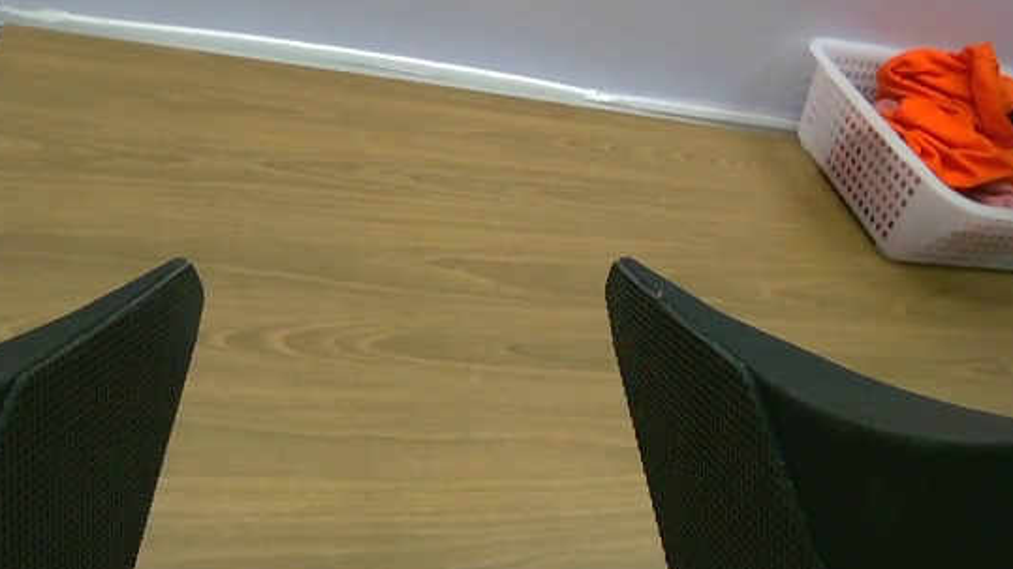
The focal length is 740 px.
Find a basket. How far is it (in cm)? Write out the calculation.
Pixel: (919, 222)
Edges: (812, 53), (981, 267)
Size in the image = √((981 - 812)² + (267 - 53)²) = 273 px
Physical size ≈ 25.6 cm
Depth = focal length × physical size / size in the image = 740 × 25.6 / 273 = 69.4 cm
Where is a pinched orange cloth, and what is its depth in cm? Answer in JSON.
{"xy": [957, 111], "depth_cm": 71.6}
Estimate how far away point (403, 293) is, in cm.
51.8
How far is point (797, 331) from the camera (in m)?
0.587
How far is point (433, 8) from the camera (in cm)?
71.2
